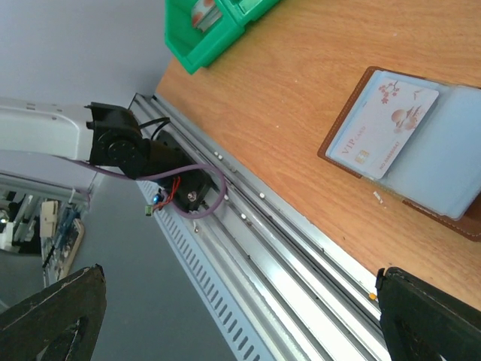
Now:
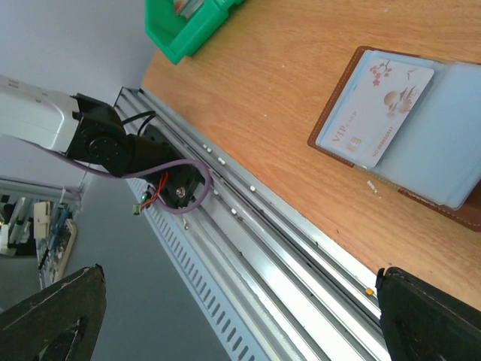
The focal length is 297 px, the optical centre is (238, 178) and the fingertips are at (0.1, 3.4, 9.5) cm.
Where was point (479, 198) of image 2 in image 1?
[478, 211]
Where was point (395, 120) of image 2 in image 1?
[401, 136]
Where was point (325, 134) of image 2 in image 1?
[334, 147]
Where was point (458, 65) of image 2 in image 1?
[460, 88]
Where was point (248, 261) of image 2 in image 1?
[256, 264]
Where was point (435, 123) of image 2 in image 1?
[439, 140]
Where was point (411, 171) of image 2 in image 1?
[415, 183]
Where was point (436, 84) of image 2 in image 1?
[440, 105]
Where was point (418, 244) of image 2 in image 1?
[421, 252]
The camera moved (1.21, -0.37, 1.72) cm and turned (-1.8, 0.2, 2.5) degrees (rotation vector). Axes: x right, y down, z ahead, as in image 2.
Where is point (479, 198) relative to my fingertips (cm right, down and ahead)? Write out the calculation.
Match in image 1: (478, 211)
Lens distortion: small
With the camera's turn undone = (478, 211) rotated by (1.8, -0.2, -2.5) degrees = (477, 191)
Shift in y = 191 - 198 = -7 px, too small to triangulate
Estimated depth ≈ 18.7 cm
Right of the camera ≈ 15.5 cm
Down from the camera ≈ 1.3 cm
Offset = (right, down, depth) - fingertips = (15.5, 1.3, 18.7) - (0.1, 3.4, 9.5) = (15.4, -2.1, 9.2) cm
Would closing now pinch that exact spot? no
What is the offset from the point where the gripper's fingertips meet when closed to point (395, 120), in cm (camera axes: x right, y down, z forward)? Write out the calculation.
Match in image 1: (401, 136)
Lens distortion: small
With the camera's turn undone = (401, 136) rotated by (1.8, -0.2, -2.5) degrees = (398, 119)
Shift in x = 398 - 395 = 3 px, too small to triangulate
Estimated depth ≈ 23.2 cm
Right of the camera = (x - centre x) * depth / focal length = (395 - 238) * 23.2 / 297 = 12.3 cm
Down from the camera = (y - centre y) * depth / focal length = (120 - 178) * 23.2 / 297 = -4.5 cm
Offset = (right, down, depth) - fingertips = (12.3, -4.5, 23.2) - (0.1, 3.4, 9.5) = (12.2, -7.9, 13.7) cm
Would closing now pinch that exact spot? no
